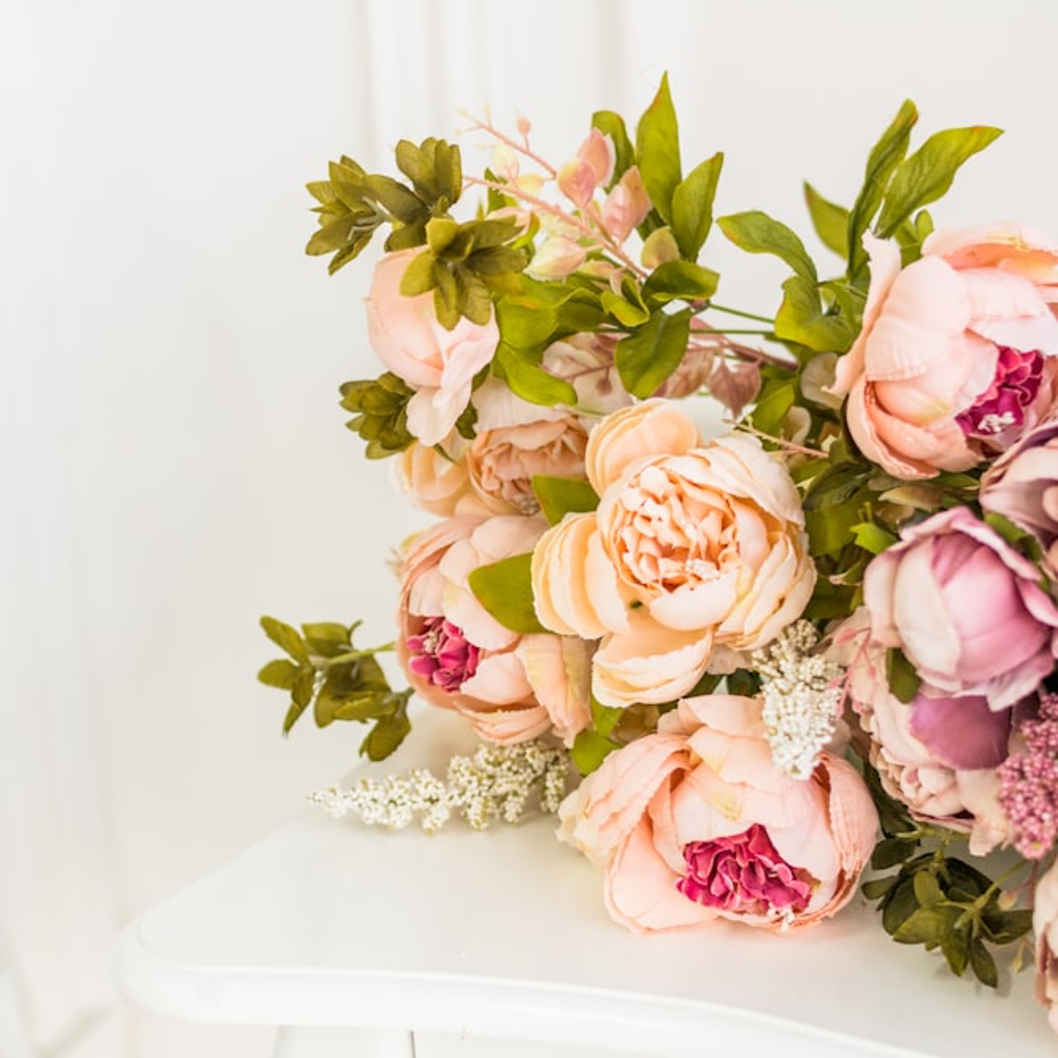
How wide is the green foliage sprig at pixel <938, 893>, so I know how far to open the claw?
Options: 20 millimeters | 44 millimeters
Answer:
44 millimeters
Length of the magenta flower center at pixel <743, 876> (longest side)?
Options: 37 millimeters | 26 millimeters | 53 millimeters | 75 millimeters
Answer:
37 millimeters
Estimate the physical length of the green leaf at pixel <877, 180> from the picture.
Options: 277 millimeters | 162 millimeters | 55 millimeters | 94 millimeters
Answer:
55 millimeters
